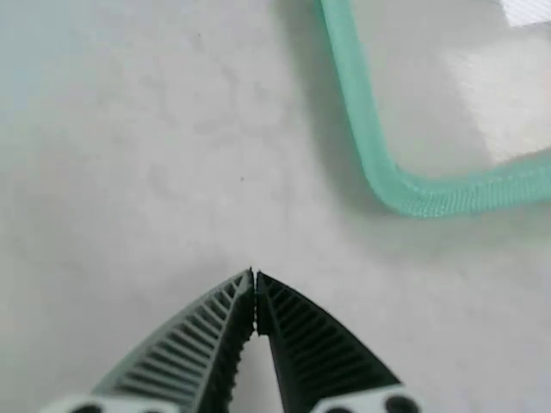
<question>Is the surface at [514, 301] nearer the camera than the surface at [59, 345], or is it the reverse?</question>
<answer>The surface at [514, 301]</answer>
<question>depth from camera for the surface at [138, 80]
Roughly is fine.</question>
<answer>19 cm</answer>
<question>how far away is the surface at [504, 346] from the camera in this shot
Roughly is fine.</question>
<answer>14 cm</answer>
<question>Compared with the surface at [541, 374], is the surface at [15, 65] closer to the camera?</question>
<answer>No</answer>
<question>In three-dimensional space, how far apart are the surface at [201, 162] and the surface at [138, 80]? Roughly is fine.</question>
<answer>5 cm</answer>
<question>How far is the surface at [201, 162] from me, looking through this camera? Roughly is fine.</question>
<answer>18 cm</answer>
